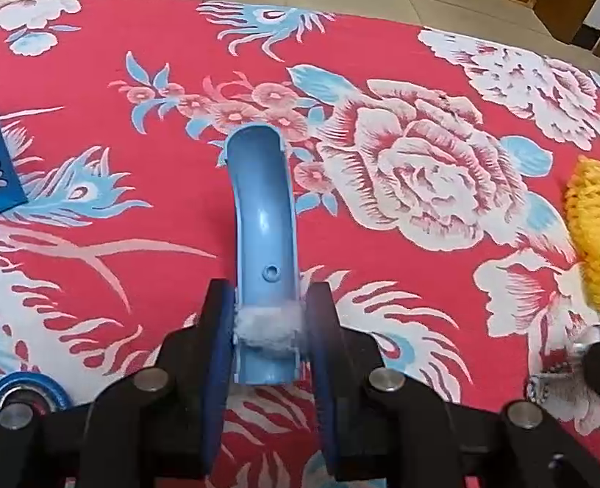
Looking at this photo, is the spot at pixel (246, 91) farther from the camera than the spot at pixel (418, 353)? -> yep
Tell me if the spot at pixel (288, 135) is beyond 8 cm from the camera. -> yep
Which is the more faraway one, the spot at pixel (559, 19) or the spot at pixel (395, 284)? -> spot at pixel (559, 19)
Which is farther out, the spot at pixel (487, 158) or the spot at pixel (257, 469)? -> spot at pixel (487, 158)
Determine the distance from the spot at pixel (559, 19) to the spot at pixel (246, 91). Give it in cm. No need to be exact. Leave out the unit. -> 219
